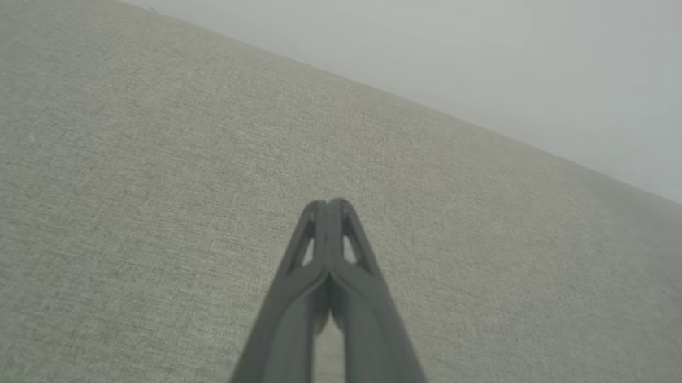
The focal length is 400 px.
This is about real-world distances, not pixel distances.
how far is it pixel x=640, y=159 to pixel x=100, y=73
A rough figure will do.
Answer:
about 0.83m
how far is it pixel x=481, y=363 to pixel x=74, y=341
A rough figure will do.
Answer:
about 0.20m
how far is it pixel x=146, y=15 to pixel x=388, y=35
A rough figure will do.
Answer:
about 0.33m
